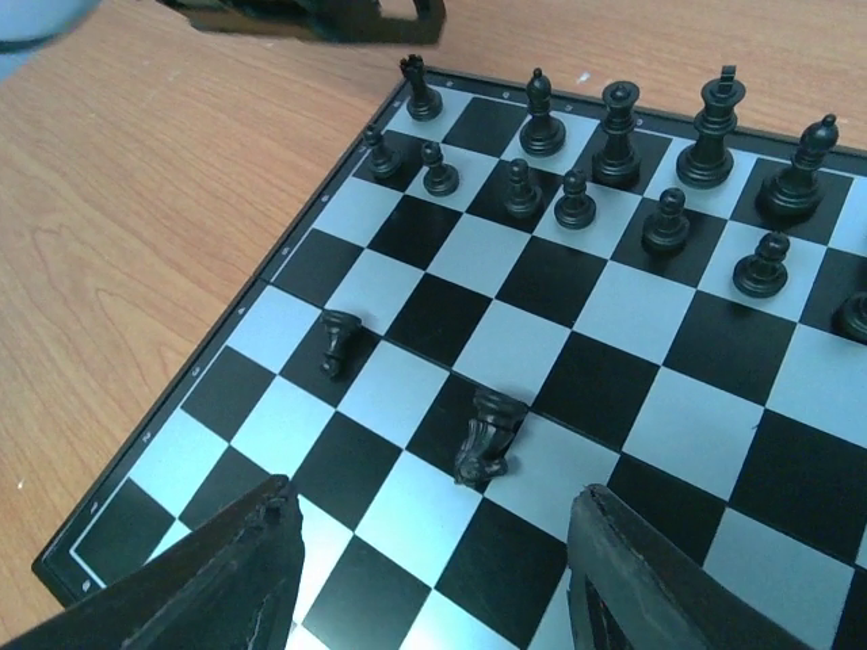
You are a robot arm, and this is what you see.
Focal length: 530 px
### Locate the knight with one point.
485,436

